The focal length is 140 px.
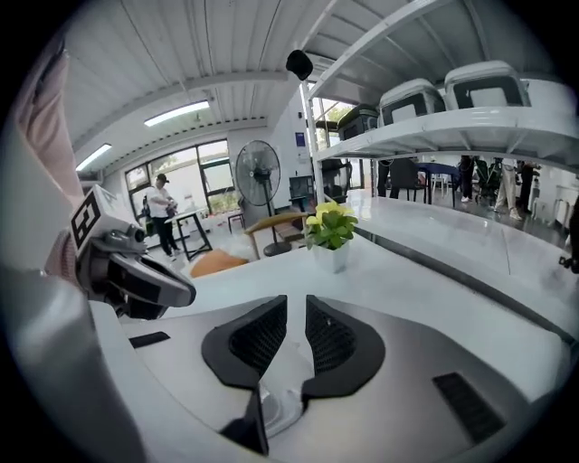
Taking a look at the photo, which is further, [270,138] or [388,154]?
[270,138]

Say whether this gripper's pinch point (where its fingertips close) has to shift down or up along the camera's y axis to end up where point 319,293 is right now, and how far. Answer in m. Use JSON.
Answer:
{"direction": "down", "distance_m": 0.071}

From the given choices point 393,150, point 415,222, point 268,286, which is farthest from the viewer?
point 393,150

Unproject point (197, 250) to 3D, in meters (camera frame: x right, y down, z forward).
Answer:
(-1.693, 0.365, 2.057)

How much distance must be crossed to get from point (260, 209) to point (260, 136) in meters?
2.162

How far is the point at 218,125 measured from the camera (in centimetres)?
290.3

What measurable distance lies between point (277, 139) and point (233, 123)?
1.327 m

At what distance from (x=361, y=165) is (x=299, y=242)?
14.097 feet

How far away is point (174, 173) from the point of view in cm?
296.4

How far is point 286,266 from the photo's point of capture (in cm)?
35.4

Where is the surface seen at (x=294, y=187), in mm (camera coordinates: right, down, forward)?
(-26, -1270, 3987)

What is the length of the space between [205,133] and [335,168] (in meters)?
3.725

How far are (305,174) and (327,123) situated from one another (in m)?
2.060

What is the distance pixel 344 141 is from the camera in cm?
55.4

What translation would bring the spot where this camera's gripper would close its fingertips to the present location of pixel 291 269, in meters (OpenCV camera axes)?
(-0.002, 0.048, 0.230)

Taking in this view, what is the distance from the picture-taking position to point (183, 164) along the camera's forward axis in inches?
118.94

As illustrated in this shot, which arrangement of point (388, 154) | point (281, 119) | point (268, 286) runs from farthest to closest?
point (281, 119), point (388, 154), point (268, 286)

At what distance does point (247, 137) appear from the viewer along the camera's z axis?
10.866 ft

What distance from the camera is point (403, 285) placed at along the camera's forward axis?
21.5 centimetres

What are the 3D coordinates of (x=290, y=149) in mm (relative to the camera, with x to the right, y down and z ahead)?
(-137, -2426, 3772)

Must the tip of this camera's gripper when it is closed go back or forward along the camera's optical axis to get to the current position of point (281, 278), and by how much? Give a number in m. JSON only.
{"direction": "forward", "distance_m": 0.202}

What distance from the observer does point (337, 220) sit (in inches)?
10.44

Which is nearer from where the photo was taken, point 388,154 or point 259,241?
point 388,154

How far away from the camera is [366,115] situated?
544 mm

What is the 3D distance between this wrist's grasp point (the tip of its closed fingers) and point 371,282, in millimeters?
219

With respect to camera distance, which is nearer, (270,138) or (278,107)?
(278,107)

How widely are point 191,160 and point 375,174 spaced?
446.1 cm
